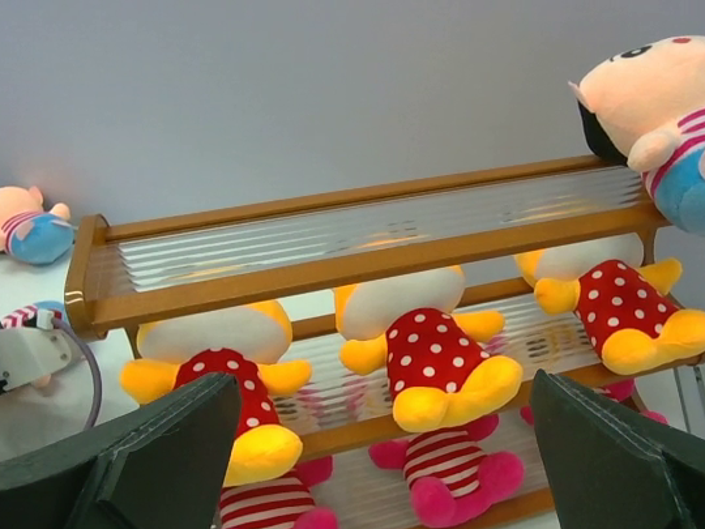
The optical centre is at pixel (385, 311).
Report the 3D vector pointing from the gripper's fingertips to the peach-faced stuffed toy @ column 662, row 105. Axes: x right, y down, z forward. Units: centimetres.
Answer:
(19.4, -16.1, 20.1)
